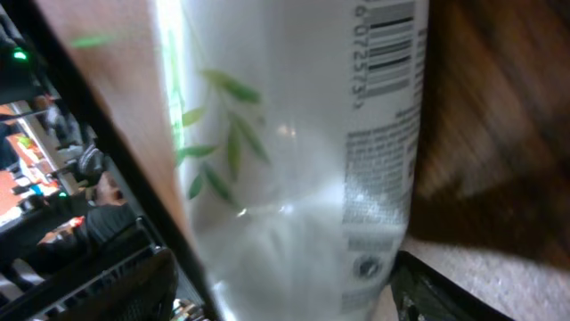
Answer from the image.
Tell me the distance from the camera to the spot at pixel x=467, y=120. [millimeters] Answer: approx. 72 millimetres
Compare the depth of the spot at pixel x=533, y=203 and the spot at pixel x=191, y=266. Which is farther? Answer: the spot at pixel x=191, y=266
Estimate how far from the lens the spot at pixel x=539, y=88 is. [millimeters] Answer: approx. 60 millimetres
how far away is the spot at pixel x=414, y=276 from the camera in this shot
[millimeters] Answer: approx. 79 millimetres
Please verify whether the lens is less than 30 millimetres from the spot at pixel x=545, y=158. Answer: no
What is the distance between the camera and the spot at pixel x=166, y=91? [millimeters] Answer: approx. 186 millimetres
